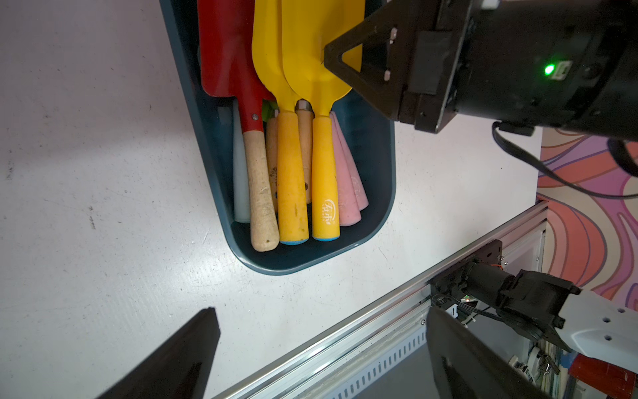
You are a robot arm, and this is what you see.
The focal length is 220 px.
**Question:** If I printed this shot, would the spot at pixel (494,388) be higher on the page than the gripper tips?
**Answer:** No.

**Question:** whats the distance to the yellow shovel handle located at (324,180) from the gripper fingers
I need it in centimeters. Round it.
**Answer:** I'd put it at 11 cm.

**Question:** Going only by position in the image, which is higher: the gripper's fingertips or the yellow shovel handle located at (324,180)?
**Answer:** The yellow shovel handle located at (324,180) is higher in the image.

